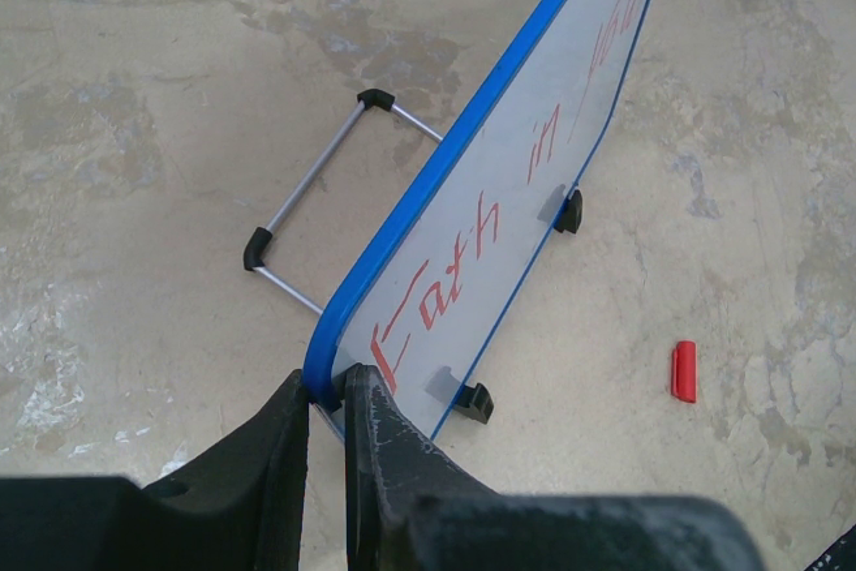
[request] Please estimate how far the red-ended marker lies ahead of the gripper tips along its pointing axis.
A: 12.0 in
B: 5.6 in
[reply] B: 5.6 in
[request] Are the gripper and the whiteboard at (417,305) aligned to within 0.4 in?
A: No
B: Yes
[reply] A: No
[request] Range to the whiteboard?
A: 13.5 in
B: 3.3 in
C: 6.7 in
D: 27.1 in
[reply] C: 6.7 in
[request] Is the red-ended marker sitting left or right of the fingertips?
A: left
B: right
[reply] B: right
